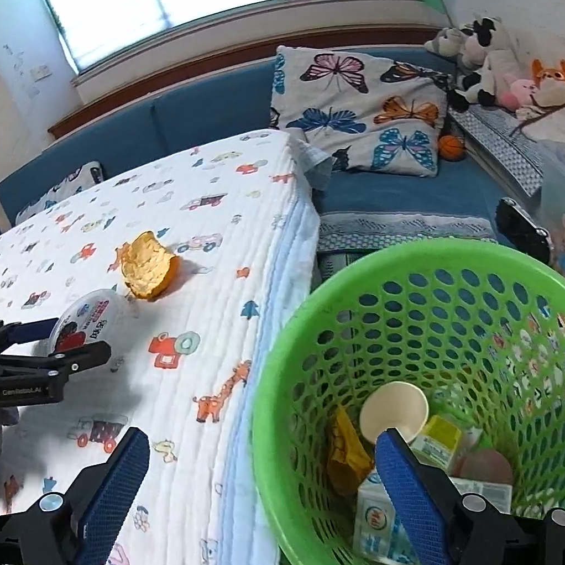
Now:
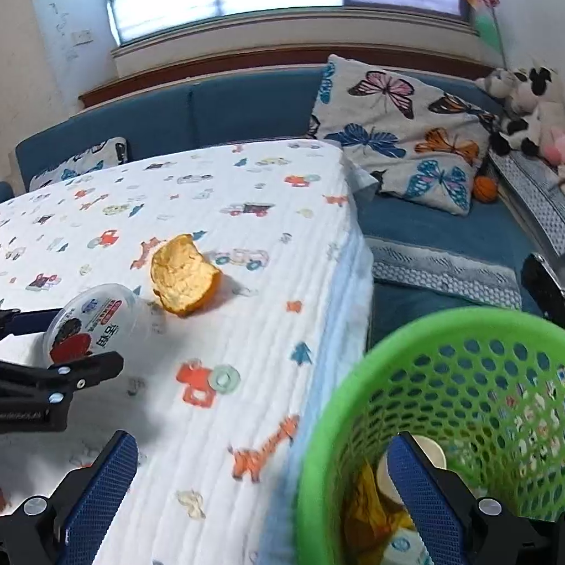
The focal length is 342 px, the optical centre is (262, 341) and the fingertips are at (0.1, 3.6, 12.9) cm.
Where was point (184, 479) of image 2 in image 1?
[159, 431]
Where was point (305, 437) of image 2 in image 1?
[257, 377]
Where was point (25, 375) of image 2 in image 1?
[28, 362]
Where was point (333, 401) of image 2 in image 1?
[278, 342]
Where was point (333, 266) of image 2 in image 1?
[277, 233]
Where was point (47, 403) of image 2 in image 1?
[46, 378]
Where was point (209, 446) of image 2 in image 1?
[177, 400]
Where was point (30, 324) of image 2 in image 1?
[31, 333]
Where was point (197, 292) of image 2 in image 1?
[161, 277]
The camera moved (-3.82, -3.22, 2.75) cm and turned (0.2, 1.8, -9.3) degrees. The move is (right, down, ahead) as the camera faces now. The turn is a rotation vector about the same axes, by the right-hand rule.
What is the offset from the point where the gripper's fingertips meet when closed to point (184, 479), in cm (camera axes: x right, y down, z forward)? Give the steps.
Same point in image 1: (159, 431)
Lens distortion: too large to triangulate
Depth: about 18.0 cm
Right of the camera: about -4.4 cm
Down from the camera: about 7.9 cm
From the fingertips = (right, down, depth) - fingertips = (-4.4, 7.9, 18.0) - (0.1, 3.6, 12.9) = (-4.5, 4.3, 5.1) cm
Would the fingertips close on that exact spot? no
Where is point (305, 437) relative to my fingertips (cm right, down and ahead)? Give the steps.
Same point in image 1: (257, 377)
Lens distortion: small
With the camera's turn undone = (257, 377) rotated by (-0.2, -1.8, 9.3) degrees = (240, 376)
Disparity in x = 240 - 305 = -65 px
Pixels from centre = 240 - 262 = -22 px
Depth = (focal length * move right - pixels from centre * move ahead) / disparity = (342 * (-3.82) - (-22) * 2.75) / (-65) = (-1306.44 - (-60.5)) / (-65) = -1245.94 / (-65) = 19.2 cm
Right of the camera = (x - centre x) * depth / focal length = (305 - 262) * 19.2 / 342 = 2.4 cm
Down from the camera = (y - centre y) * depth / focal length = (437 - 341) * 19.2 / 342 = 5.4 cm
From the fingertips = (right, down, depth) - fingertips = (2.4, 5.4, 19.2) - (0.1, 3.6, 12.9) = (2.3, 1.8, 6.3) cm
Would the fingertips close on that exact spot? no
